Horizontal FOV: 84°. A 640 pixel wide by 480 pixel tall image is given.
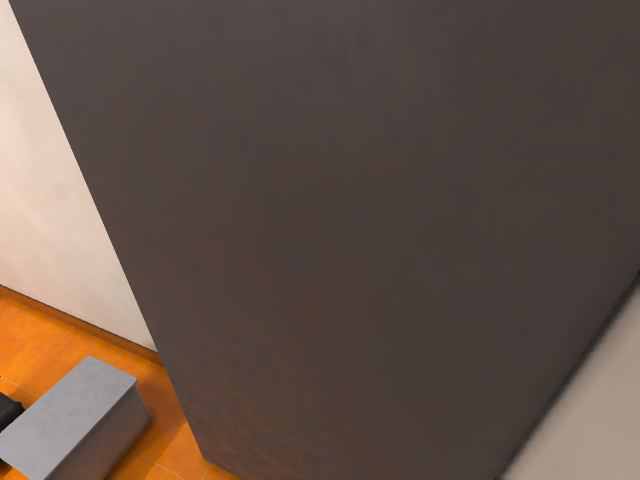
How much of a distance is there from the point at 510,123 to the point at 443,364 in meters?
0.393

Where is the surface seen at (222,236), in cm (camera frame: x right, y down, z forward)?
(-17.3, -0.6, 62.7)

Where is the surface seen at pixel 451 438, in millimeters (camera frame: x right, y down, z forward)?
(254, 383, 680)

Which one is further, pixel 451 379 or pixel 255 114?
pixel 451 379

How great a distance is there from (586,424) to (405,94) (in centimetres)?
45.2

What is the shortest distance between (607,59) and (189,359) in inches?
39.95

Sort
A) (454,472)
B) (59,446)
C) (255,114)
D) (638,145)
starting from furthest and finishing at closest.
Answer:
(59,446) > (454,472) > (255,114) > (638,145)

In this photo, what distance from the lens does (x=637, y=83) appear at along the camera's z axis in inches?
11.84

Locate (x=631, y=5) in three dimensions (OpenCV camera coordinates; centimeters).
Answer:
(24.5, -18.5, 27.8)

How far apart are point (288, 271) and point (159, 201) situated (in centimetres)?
27.2

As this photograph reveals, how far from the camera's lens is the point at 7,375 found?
68.14 inches

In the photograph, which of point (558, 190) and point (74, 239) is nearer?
point (558, 190)

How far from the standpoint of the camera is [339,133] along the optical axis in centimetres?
43.3

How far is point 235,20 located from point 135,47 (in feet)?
0.567

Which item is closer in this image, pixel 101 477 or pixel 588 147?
pixel 588 147

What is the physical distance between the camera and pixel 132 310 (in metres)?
1.583

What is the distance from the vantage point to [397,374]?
64.1cm

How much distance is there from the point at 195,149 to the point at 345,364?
47.5cm

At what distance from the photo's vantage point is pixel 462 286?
0.482 m

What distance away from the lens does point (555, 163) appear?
358 millimetres

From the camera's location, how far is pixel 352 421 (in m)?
0.795

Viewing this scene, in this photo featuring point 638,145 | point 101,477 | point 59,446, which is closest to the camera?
point 638,145

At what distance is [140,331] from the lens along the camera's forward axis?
1673mm
